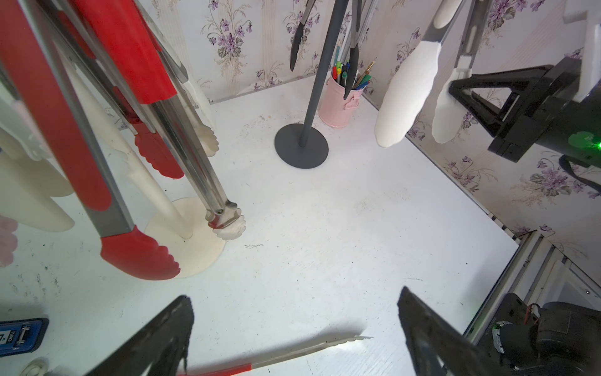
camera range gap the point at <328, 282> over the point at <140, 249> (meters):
0.25
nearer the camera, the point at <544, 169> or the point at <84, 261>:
point at <84, 261>
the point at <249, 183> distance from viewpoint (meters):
0.46
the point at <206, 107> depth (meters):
0.24
